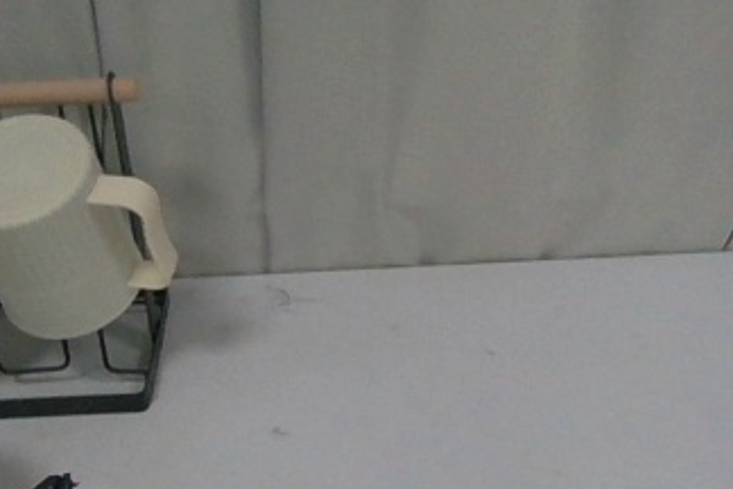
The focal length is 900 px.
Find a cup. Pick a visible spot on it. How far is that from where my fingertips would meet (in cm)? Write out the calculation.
Where the fingertips would meet: pixel (406, 480), depth ≈ 10.0 cm
Cup: pixel (30, 200), depth ≈ 42.2 cm
Ahead = object depth - fingertip depth = 42.2 - 10.0 = 32.2 cm
Right of the fingertips ≈ -15.1 cm
Down from the fingertips ≈ -5.9 cm
Distance = √(ahead² + right² + down²) = √(32.2² + (-15.1)² + (-5.9)²) = 36.1 cm
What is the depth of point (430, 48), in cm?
54.7
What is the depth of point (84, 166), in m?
0.432
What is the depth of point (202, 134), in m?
0.571
